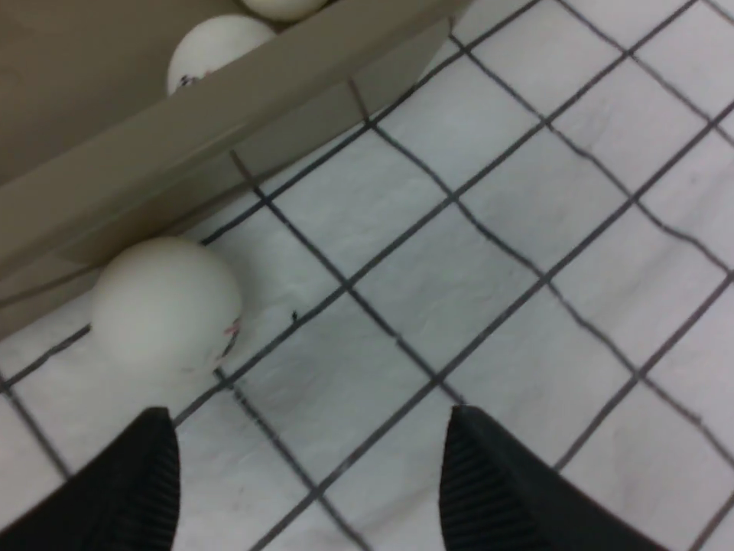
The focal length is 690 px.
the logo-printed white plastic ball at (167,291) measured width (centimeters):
4.0
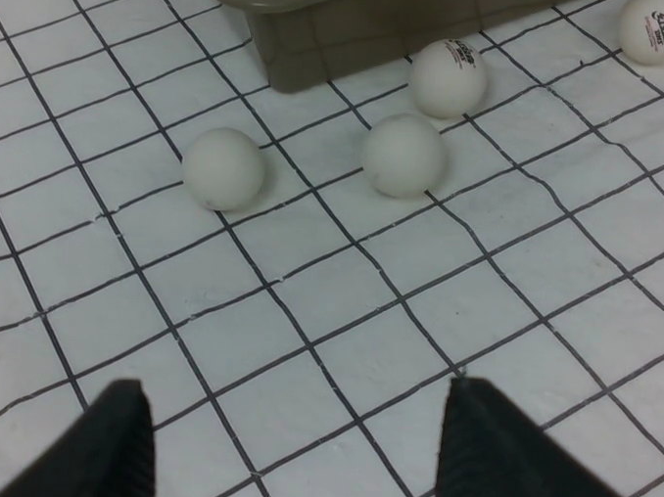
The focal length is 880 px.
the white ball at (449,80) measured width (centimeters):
3.9
